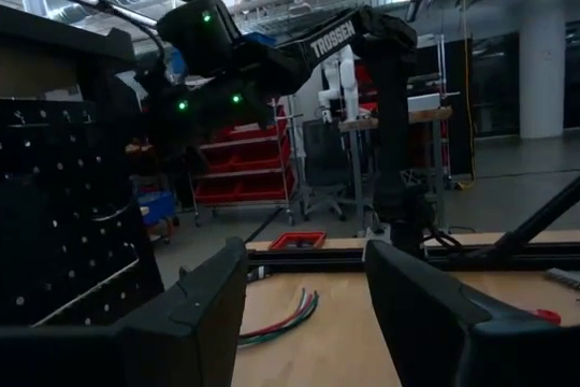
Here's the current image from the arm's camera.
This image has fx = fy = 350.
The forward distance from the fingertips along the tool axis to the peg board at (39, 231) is 5 inches.
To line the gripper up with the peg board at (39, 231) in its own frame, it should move 7 inches left and 2 inches down.
